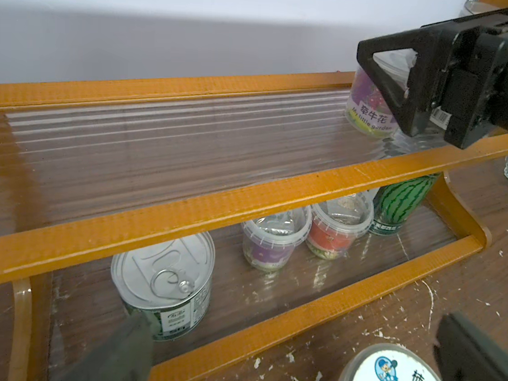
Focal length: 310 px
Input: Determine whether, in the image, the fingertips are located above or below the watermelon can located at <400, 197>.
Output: In the image, the fingertips are below the watermelon can located at <400, 197>.
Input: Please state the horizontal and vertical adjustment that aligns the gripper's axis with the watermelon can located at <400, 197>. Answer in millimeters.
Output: Go 121mm right and 101mm down.
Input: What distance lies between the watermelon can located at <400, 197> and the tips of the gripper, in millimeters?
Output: The gap is 269mm.
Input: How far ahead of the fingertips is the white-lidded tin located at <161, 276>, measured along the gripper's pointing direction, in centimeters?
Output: 10.7cm along the approach axis.
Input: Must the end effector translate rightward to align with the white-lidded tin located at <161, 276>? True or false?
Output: false
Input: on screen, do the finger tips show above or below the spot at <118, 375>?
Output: In the image, the finger tips are above the spot at <118, 375>.
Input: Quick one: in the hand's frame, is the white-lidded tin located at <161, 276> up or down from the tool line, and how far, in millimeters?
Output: Go 93mm down.
